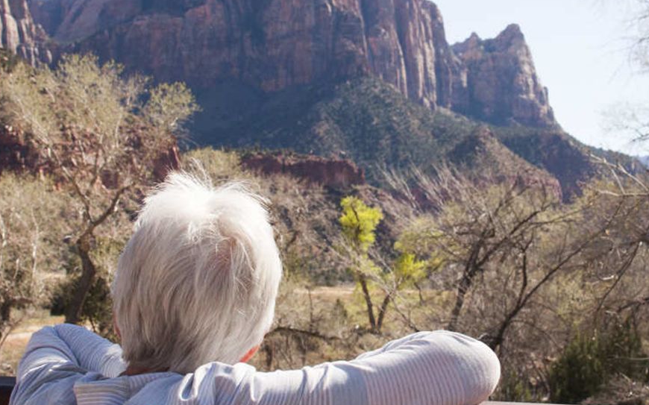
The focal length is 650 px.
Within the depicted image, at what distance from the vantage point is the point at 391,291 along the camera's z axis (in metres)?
12.7

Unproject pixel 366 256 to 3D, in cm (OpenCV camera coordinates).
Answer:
(133, 167, 2012)

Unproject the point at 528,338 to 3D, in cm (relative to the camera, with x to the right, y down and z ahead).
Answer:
(399, 267, 1240)

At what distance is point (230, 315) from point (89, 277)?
1756 cm

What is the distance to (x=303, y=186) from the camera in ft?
106

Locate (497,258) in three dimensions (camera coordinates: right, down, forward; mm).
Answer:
(3393, 1098, 12490)

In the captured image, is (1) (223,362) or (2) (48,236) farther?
(2) (48,236)

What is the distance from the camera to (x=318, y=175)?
183 ft

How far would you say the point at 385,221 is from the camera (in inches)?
1208

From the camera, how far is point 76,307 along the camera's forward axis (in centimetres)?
1763

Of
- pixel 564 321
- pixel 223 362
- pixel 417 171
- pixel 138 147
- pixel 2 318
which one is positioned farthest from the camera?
pixel 138 147

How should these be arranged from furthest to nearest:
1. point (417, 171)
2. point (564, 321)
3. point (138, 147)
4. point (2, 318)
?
point (138, 147), point (2, 318), point (417, 171), point (564, 321)

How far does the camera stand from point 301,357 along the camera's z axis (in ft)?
56.1

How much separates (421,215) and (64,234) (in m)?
11.7

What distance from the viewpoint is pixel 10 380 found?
4.77 ft

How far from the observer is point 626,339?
12832mm

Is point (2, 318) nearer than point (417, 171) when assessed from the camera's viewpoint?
No

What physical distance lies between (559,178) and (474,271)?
42375 millimetres

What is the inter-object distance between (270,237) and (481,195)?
1326 cm

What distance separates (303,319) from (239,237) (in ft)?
55.3

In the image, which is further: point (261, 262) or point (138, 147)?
point (138, 147)

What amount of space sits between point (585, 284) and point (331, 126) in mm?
67052

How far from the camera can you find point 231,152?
27146 millimetres
